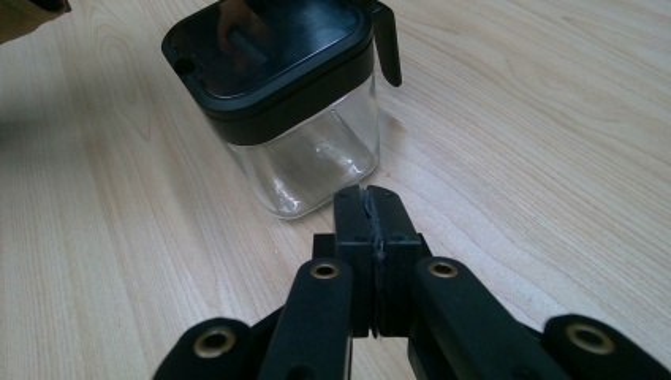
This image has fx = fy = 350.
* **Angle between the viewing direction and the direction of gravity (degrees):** 34
